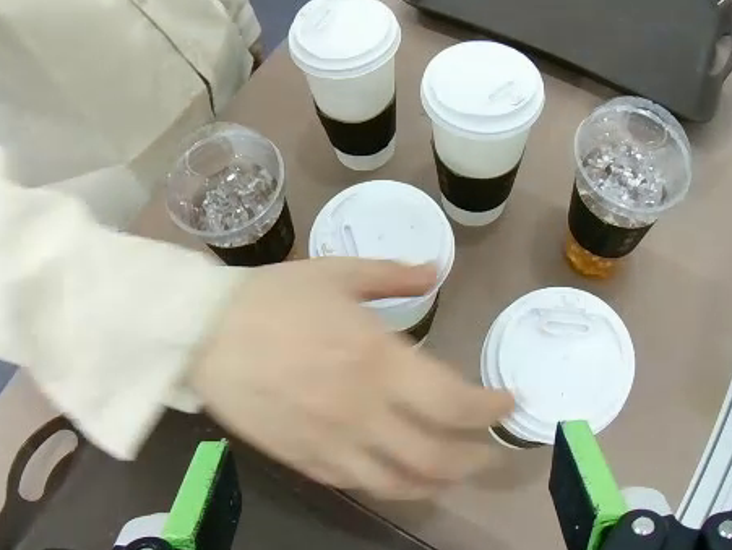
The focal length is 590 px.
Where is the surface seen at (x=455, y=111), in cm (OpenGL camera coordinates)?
(6.3, 11.2, -39.4)

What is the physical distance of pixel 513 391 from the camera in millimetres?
312

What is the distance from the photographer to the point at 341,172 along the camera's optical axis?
1.906ft

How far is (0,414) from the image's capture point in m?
0.507

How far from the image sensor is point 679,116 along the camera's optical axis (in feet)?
1.808

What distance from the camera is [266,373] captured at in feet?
0.898

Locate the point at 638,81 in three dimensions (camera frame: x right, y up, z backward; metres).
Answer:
(0.309, 0.212, -0.587)

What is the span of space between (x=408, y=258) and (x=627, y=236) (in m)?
0.188

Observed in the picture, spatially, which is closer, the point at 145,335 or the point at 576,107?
the point at 145,335

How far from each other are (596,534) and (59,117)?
0.553 metres

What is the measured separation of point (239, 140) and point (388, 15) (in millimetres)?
159

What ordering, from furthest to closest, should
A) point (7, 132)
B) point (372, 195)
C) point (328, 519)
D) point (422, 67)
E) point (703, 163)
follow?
point (422, 67) → point (703, 163) → point (7, 132) → point (328, 519) → point (372, 195)

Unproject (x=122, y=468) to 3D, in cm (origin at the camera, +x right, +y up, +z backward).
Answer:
(-21.5, -17.5, -47.6)

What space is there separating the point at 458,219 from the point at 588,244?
0.130 meters

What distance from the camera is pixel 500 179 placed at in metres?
0.466

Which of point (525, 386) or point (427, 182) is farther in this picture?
point (427, 182)

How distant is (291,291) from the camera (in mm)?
286

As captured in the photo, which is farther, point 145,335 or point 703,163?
point 703,163

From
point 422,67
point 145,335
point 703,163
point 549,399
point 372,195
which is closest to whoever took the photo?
point 145,335

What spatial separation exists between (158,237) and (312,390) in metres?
0.367

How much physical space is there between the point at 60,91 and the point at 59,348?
1.019 feet

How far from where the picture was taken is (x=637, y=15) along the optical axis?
0.628m

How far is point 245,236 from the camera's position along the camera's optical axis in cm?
41.2
